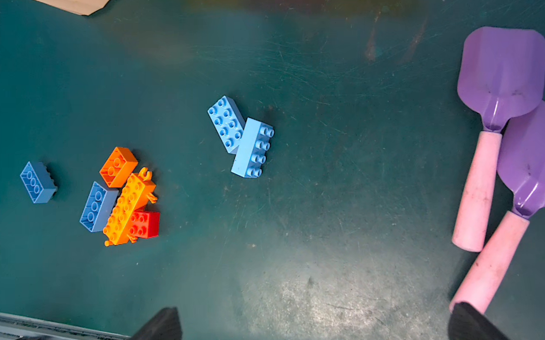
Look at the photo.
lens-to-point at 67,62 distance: 0.547 m
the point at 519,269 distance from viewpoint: 0.241 m
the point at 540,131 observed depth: 0.223 m
